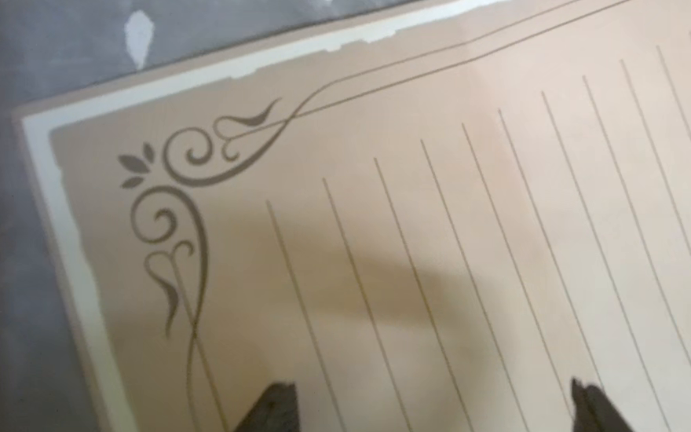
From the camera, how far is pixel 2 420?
0.098 metres

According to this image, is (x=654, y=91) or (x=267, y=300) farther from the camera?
(x=654, y=91)

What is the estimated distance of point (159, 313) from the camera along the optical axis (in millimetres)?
105

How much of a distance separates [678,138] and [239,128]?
4.80 inches

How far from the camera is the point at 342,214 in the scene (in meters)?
0.115

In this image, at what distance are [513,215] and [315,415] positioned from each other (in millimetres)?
60

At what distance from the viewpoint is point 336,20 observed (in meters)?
0.119

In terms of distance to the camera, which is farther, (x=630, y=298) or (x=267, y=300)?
(x=630, y=298)

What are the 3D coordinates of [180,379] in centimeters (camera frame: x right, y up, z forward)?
(-2.8, -2.6, 10.5)

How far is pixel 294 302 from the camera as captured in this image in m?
0.111

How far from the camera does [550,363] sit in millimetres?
125

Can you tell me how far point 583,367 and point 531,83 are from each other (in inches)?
2.62

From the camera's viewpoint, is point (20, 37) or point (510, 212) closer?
point (20, 37)

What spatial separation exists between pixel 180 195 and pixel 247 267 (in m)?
0.018

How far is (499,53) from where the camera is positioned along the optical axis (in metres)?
0.128

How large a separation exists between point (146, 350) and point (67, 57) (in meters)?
0.052

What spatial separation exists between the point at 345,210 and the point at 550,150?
0.057 metres

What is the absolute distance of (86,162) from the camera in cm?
10.4

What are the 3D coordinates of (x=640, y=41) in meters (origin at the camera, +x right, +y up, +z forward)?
(0.088, 0.048, 0.140)

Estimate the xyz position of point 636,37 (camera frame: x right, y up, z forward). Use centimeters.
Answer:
(8.7, 4.9, 14.0)

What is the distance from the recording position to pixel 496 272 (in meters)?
0.123
